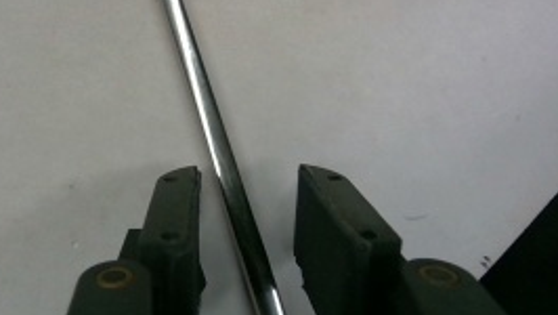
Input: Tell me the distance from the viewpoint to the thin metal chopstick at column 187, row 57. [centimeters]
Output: 11.2
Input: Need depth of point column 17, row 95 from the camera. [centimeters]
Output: 10.2
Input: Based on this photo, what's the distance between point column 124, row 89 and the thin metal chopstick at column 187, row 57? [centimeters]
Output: 1.7
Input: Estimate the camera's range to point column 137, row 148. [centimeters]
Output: 10.8
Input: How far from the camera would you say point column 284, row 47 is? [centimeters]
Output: 11.9
